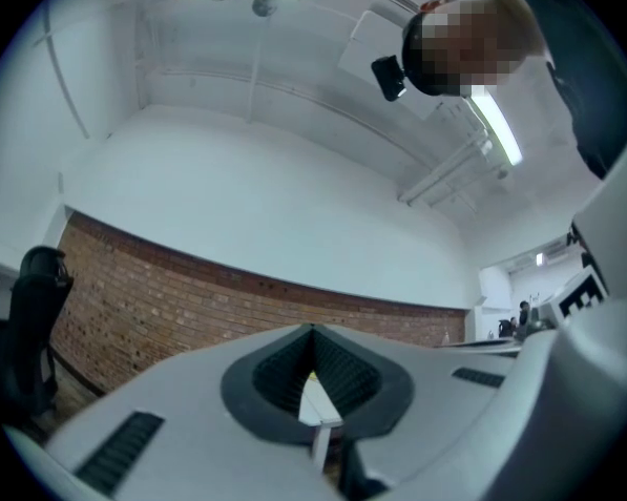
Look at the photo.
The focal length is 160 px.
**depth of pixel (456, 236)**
230.8 cm

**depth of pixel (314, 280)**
115.1 cm

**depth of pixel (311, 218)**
131.8 cm

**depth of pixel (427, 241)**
186.2 cm

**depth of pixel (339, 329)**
10.1 cm

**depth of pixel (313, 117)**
143.8 cm

